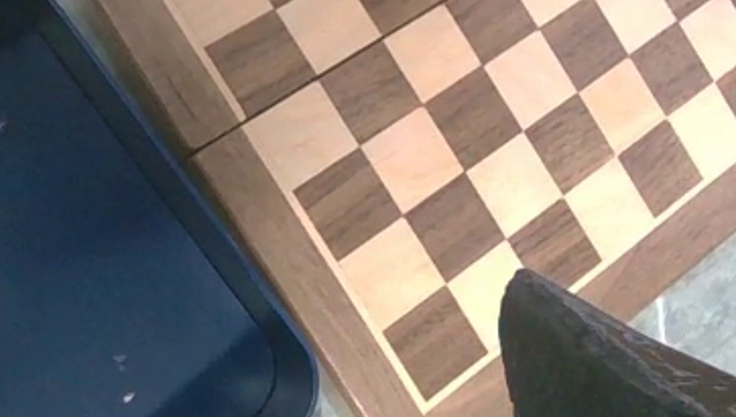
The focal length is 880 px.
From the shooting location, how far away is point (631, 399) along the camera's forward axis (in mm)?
97

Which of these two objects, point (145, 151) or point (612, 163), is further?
point (612, 163)

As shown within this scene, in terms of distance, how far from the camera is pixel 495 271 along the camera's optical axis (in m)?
0.336

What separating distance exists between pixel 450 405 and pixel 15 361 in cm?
15.4

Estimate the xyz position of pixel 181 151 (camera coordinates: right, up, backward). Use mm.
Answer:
(-65, 20, -301)

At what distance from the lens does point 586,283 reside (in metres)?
0.350

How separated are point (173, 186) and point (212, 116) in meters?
0.031

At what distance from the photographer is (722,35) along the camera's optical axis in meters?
0.389

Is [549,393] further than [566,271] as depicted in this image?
No

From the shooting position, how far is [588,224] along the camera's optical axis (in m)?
0.353

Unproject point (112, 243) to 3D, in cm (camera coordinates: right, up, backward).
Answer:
(-9.1, -1.2, -30.4)

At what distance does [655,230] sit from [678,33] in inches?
3.35

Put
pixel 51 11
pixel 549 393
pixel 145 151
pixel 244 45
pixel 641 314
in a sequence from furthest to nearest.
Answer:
pixel 641 314 → pixel 244 45 → pixel 145 151 → pixel 51 11 → pixel 549 393

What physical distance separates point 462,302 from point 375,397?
0.048 meters

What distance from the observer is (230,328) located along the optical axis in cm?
31.7

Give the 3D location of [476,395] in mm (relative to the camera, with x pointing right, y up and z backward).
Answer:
(38, -68, -328)

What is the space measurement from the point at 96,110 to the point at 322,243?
0.093 metres

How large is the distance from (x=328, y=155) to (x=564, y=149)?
9.8 cm

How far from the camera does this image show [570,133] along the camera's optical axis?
355mm

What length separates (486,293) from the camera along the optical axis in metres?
0.334

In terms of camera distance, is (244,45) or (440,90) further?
(440,90)

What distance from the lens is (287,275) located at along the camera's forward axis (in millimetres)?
305

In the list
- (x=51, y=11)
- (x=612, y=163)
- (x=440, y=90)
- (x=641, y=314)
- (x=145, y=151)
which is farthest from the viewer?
(x=641, y=314)
